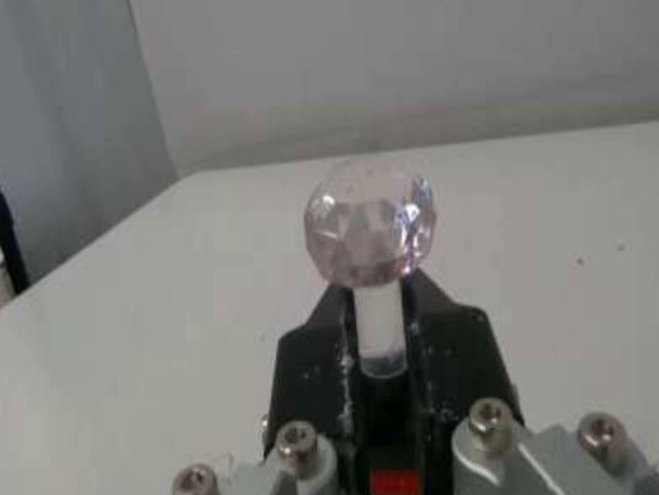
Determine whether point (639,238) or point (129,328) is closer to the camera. Point (639,238)
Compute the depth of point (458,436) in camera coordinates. 8.4 centimeters
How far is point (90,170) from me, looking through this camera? 76.1 centimeters
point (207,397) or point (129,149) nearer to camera Point (207,397)
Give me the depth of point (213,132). 60.9 centimeters
